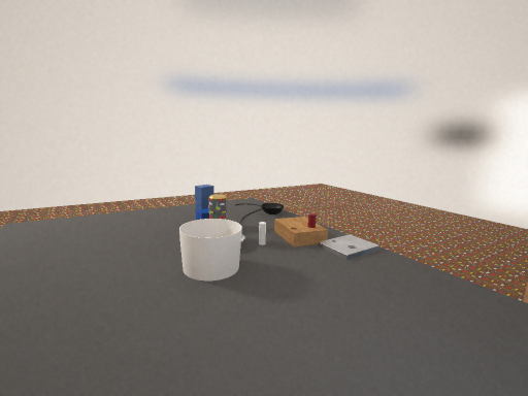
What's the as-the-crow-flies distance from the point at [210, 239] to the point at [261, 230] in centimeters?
25
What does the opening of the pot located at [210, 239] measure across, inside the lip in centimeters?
14
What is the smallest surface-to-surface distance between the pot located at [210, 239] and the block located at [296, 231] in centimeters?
19
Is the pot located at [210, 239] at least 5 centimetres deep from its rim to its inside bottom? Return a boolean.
true
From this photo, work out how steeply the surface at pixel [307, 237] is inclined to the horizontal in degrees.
89
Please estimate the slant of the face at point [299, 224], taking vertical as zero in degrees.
89
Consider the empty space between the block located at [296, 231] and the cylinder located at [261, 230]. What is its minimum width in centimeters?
7
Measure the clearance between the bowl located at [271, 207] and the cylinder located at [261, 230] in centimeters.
30
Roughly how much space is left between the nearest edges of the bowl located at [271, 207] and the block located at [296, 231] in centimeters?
16
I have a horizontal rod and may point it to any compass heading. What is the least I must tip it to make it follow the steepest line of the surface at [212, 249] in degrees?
87
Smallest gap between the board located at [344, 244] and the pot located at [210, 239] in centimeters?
26
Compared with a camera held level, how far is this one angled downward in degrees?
12
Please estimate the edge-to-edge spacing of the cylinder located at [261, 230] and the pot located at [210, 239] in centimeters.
12
